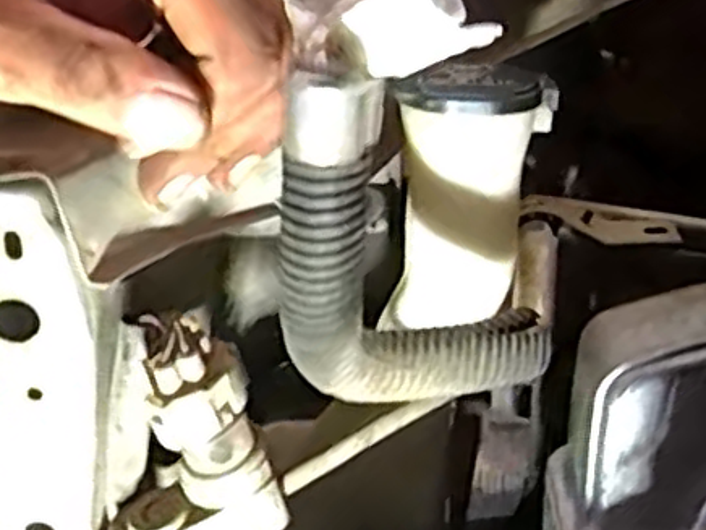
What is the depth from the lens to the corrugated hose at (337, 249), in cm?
25.4
